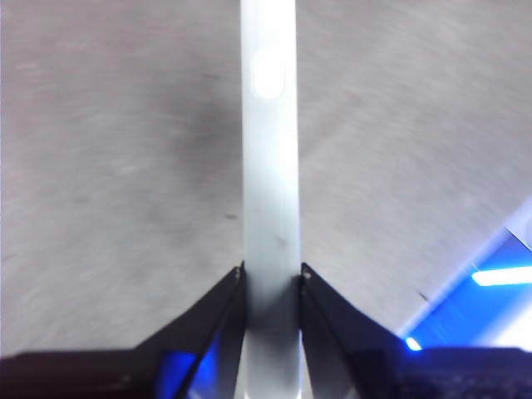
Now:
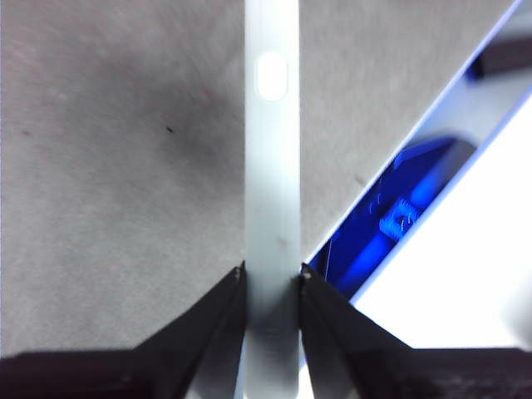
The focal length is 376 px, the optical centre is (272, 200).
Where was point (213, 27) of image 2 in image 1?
hidden
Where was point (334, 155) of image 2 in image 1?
[398, 265]
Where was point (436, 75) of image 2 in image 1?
[510, 197]
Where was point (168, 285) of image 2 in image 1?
hidden
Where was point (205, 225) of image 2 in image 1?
hidden
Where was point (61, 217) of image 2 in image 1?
[105, 292]
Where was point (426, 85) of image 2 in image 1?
[500, 206]
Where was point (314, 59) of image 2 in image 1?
[385, 164]
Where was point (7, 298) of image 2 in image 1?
hidden
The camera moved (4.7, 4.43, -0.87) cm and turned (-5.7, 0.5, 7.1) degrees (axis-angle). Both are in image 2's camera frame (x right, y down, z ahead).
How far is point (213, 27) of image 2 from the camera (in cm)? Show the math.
Match in image 1: hidden, so can't triangulate
Depth by eye ≈ 30.9 cm
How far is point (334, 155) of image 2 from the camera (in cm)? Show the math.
Match in image 1: (398, 265)
Lens distortion: small
Corrected for the turn = (398, 265) rotated by (5.7, -0.5, -7.1) degrees = (398, 211)
Disparity in x = 398 - 334 = 64 px
Pixels from centre = 398 - 272 = 126 px
Depth = (focal length * move right - pixels from centre * move ahead) / disparity = (376 * 4.7 - 126 * (-0.87)) / 64 = (1767.2 - (-109.62)) / 64 = 1876.82 / 64 = 29.3 cm
